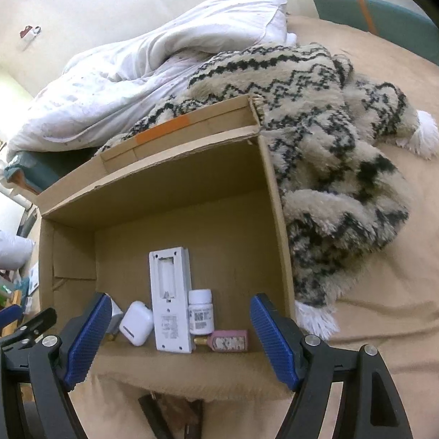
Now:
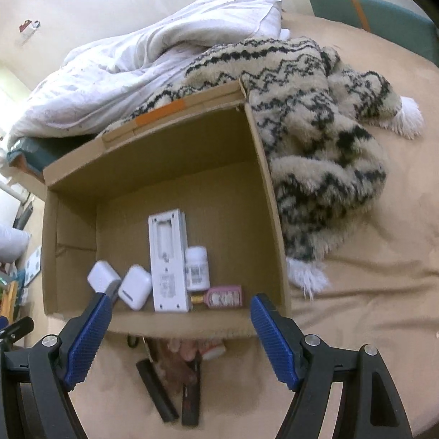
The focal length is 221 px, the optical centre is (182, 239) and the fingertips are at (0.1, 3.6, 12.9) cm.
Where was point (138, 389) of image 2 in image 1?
[139, 421]
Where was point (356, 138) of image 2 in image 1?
[379, 171]
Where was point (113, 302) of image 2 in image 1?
[114, 335]
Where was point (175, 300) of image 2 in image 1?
[177, 342]
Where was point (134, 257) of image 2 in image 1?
[135, 293]
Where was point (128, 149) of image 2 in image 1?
[129, 180]
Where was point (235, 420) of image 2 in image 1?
out of view
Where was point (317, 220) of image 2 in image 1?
[331, 261]
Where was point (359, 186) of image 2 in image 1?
[380, 230]
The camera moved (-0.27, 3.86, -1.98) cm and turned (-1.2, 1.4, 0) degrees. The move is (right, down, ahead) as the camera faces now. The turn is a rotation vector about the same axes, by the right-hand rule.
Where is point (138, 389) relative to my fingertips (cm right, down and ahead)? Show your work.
In image 1: (139, 421)
Lens distortion: too large to triangulate
Depth ~ 22.9 cm
Right of the camera ~ -5.7 cm
Down from the camera ~ 19.0 cm
Offset = (right, down, depth) - fingertips = (-5.7, 19.0, 22.9) - (0.1, 3.6, 12.9) = (-5.8, 15.4, 10.0) cm
Between the fingers? no
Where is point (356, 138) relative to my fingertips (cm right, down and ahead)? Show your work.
In image 1: (379, 171)
Lens distortion: too large to triangulate
Depth ~ 15.4 cm
Right of the camera ~ 17.6 cm
Down from the camera ~ -10.2 cm
Offset = (right, down, depth) - fingertips = (17.6, -10.2, 15.4) - (0.1, 3.6, 12.9) = (17.5, -13.8, 2.5) cm
Between the fingers? no
